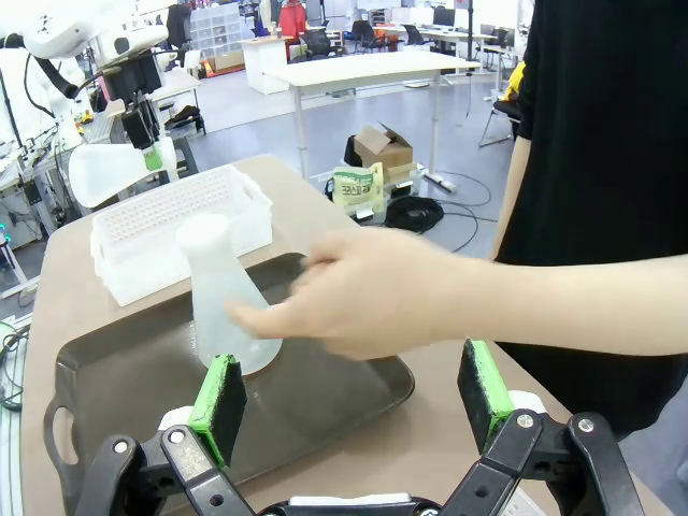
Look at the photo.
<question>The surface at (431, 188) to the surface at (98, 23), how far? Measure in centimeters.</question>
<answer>248 centimeters</answer>
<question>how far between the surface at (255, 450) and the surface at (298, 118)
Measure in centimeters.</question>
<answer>205 centimeters</answer>
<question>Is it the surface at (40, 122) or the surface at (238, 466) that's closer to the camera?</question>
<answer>the surface at (238, 466)</answer>
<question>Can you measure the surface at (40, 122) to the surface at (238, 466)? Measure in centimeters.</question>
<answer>281 centimeters</answer>
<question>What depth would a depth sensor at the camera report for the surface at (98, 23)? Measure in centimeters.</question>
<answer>38 centimeters</answer>
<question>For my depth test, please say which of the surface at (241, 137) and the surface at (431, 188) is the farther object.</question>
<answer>the surface at (241, 137)</answer>
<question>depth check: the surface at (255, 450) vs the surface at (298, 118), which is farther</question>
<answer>the surface at (298, 118)</answer>
